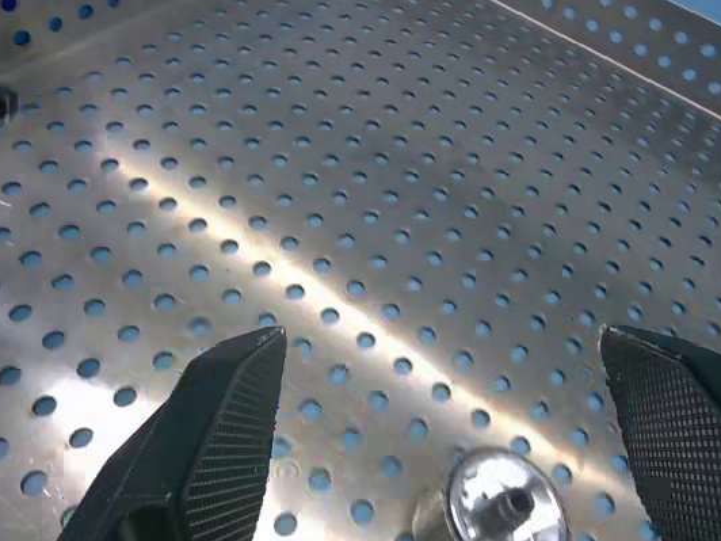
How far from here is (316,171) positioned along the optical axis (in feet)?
0.802

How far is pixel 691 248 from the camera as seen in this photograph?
25.7cm

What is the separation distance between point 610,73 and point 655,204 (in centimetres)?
11.2

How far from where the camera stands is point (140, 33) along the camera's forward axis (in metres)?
0.281

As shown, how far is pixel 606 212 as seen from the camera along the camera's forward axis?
0.264m

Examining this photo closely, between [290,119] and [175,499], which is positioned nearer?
[175,499]

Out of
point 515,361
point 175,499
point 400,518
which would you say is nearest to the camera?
point 175,499

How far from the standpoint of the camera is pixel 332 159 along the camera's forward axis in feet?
0.832

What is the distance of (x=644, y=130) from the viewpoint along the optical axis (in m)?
0.307

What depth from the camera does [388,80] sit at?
0.291 metres

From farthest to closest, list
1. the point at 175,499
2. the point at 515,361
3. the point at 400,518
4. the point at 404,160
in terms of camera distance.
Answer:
the point at 404,160
the point at 515,361
the point at 400,518
the point at 175,499

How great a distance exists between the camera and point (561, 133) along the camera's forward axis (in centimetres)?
29.2

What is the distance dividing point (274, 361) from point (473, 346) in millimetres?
125

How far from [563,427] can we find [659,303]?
86 mm

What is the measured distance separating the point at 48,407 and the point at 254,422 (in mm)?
122

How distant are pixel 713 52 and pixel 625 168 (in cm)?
10.8

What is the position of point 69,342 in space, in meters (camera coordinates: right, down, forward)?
(-0.098, 0.024, 0.181)

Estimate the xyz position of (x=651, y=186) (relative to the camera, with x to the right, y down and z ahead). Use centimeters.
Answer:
(15.7, -4.5, 28.1)

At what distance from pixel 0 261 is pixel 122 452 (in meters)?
0.167

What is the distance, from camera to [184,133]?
0.804ft

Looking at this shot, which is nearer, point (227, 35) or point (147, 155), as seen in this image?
point (147, 155)

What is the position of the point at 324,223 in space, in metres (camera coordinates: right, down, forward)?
(-0.015, -0.020, 0.229)

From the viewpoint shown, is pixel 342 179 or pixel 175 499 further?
pixel 342 179
